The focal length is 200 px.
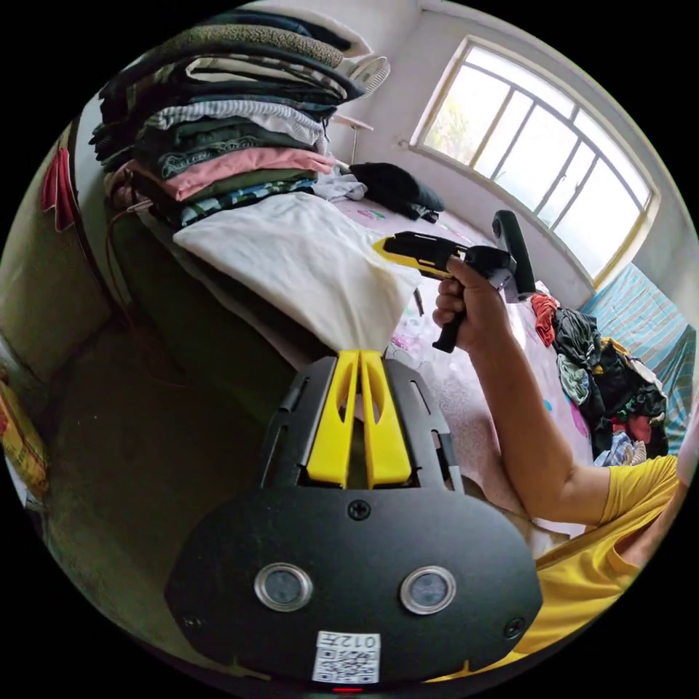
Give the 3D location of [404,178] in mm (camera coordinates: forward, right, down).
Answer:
(808, 270, -913)

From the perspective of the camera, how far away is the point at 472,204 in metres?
1.81

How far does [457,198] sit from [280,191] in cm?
256.4

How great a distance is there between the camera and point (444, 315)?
0.23m

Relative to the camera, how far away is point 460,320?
22.8 cm

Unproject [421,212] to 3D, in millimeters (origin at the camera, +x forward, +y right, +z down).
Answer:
(993, 407, -829)

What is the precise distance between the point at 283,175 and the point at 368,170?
0.75 meters

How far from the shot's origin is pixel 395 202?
92.8cm

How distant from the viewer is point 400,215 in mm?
976

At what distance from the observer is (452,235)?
115.4cm

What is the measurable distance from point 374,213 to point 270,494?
3.482 ft

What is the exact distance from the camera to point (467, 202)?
183.7 cm

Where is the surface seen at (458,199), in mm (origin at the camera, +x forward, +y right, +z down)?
(1867, 1286, -1888)

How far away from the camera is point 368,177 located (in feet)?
2.72

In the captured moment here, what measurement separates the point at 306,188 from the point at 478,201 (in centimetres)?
247.9

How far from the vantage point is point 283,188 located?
0.39 metres
